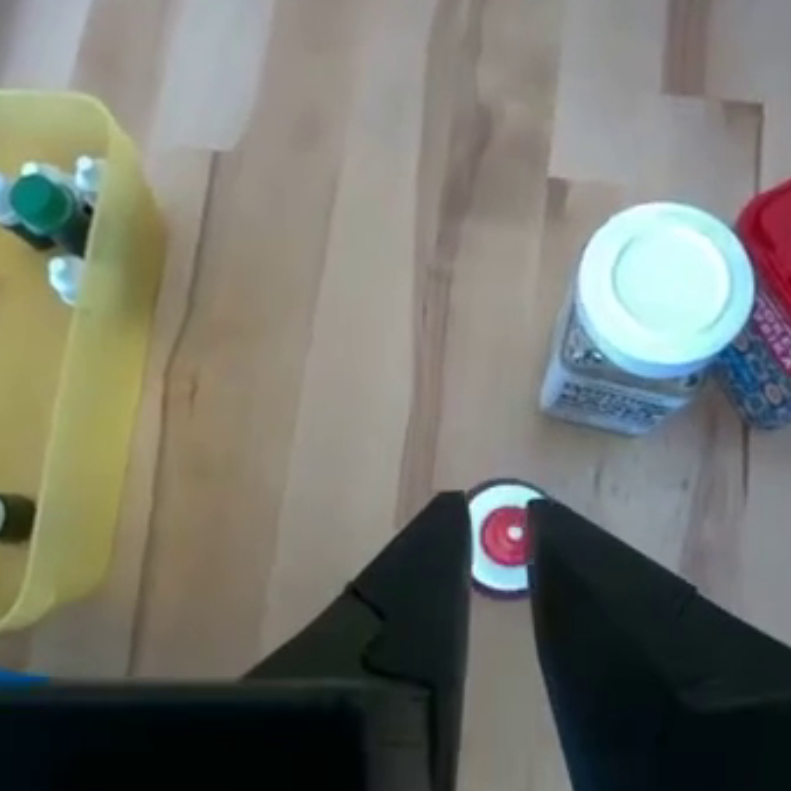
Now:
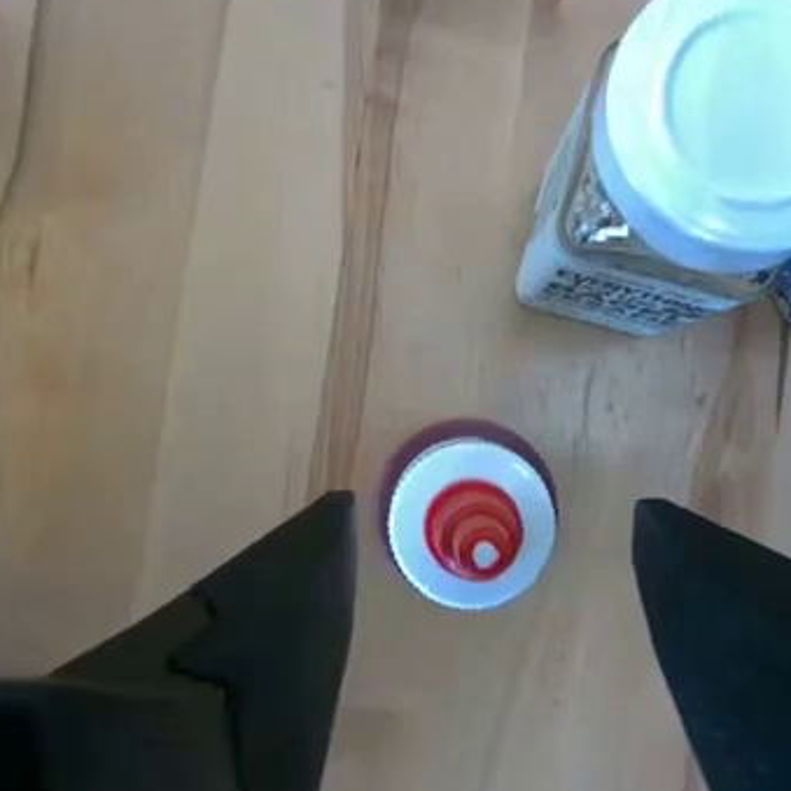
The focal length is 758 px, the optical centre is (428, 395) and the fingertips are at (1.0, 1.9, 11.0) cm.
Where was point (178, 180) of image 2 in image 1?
[297, 330]
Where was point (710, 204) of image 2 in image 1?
[646, 337]
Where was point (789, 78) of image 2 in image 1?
[684, 265]
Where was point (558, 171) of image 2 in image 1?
[562, 320]
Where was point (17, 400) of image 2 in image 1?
[177, 486]
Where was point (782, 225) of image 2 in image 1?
[689, 348]
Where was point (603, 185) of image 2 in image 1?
[583, 328]
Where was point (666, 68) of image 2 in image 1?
[612, 262]
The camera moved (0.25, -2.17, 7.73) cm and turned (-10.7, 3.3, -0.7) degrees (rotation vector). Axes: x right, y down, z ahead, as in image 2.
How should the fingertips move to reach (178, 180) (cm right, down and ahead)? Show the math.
Match in image 1: (297, 330)
Lens distortion: small
Corrected for the turn = (297, 330) rotated by (10.7, -3.3, 0.7) degrees = (248, 180)
Shift in x = 248 - 178 = 70 px
Pixels from centre = 248 - 428 = -180 px
Depth = (focal length · move right - pixels from centre · move ahead) / shift = (758 · 0.25 - (-180) · 7.73) / 70 = (189.5 - (-1391.4)) / 70 = 1580.9 / 70 = 22.6 cm
Right of the camera = (x - centre x) · depth / focal length = (178 - 428) · 22.6 / 758 = -7.5 cm
Down from the camera = (y - centre y) · depth / focal length = (180 - 395) · 22.6 / 758 = -6.4 cm
Offset = (right, down, depth) - fingertips = (-7.5, -6.4, 22.6) - (1.0, 1.9, 11.0) = (-8.5, -8.3, 11.6) cm
Is that point where the fingertips would close? no
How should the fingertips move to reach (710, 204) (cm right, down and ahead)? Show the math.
Match in image 1: (646, 337)
Lens distortion: small
Corrected for the turn = (646, 337) rotated by (10.7, -3.3, 0.7) degrees = (607, 195)
Shift in x = 607 - 710 = -103 px
Pixels from centre = 607 - 428 = 179 px
Depth = (focal length · move right - pixels from centre · move ahead) / shift = (758 · 0.25 - 179 · 7.73) / (-103) = (189.5 - 1383.67) / (-103) = -1194.17 / (-103) = 11.6 cm
Right of the camera = (x - centre x) · depth / focal length = (710 - 428) · 11.6 / 758 = 4.3 cm
Down from the camera = (y - centre y) · depth / focal length = (204 - 395) · 11.6 / 758 = -2.9 cm
Offset = (right, down, depth) - fingertips = (4.3, -2.9, 11.6) - (1.0, 1.9, 11.0) = (3.3, -4.8, 0.6) cm
Is that point where the fingertips would close? no
